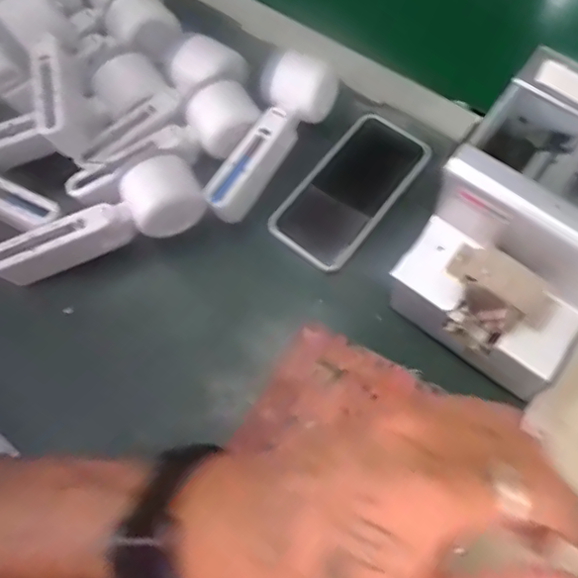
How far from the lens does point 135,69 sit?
0.499m

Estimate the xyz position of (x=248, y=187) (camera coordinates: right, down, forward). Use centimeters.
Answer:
(-3.2, -8.5, 47.6)

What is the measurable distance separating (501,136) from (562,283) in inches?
4.64

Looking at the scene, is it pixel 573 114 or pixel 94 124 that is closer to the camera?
pixel 573 114

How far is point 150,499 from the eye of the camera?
0.930 ft

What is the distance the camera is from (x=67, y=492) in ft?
1.012

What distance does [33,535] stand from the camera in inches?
11.81

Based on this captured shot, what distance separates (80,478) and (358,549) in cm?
14.8

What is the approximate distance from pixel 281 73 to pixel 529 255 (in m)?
0.255

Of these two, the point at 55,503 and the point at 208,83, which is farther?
the point at 208,83

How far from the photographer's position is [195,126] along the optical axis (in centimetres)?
49.1

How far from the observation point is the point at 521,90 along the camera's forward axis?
0.347m

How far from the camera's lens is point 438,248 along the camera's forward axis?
38.6 centimetres

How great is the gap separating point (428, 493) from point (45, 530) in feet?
0.594

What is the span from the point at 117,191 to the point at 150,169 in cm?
3.1

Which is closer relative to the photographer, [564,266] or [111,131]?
[564,266]

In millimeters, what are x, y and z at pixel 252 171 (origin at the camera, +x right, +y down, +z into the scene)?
(-29, -97, 470)

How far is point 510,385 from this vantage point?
0.420 metres

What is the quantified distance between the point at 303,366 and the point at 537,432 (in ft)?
0.573

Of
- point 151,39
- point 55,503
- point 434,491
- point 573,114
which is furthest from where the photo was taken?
point 151,39

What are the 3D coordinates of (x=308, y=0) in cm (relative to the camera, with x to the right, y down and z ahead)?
(3.0, -48.9, 92.4)

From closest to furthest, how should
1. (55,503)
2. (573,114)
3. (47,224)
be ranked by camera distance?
(55,503), (573,114), (47,224)

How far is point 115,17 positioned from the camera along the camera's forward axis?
1.706ft
